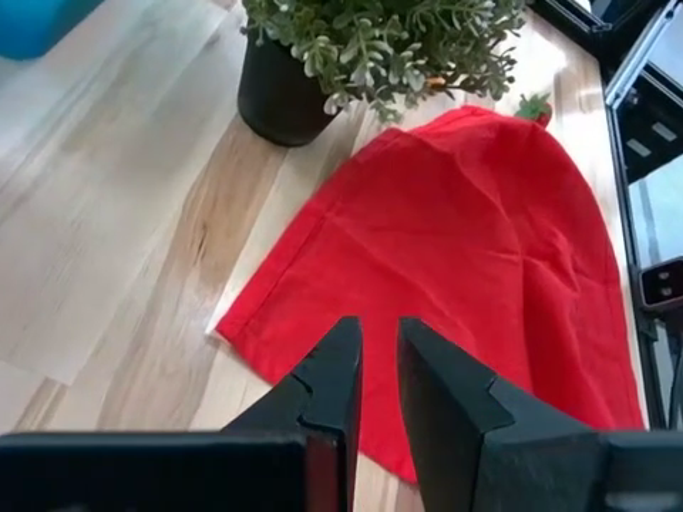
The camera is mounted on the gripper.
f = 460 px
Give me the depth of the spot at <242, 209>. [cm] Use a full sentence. The distance between the camera and the spot at <242, 209> comes out to 28.9 cm.
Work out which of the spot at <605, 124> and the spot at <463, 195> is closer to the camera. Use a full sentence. Between the spot at <463, 195> and the spot at <605, 124>, the nearer to the camera turns out to be the spot at <463, 195>.
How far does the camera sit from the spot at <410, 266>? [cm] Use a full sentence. Seen from the camera, the spot at <410, 266> lies at a depth of 32.1 cm.
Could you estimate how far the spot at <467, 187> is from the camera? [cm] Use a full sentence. The spot at <467, 187> has a depth from the camera of 35.8 cm.
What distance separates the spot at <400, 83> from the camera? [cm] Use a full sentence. From the viewpoint of this photo, the spot at <400, 83> is 20.5 cm away.
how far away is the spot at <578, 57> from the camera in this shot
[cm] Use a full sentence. From the viewpoint of this photo, the spot at <578, 57> is 67.2 cm away.
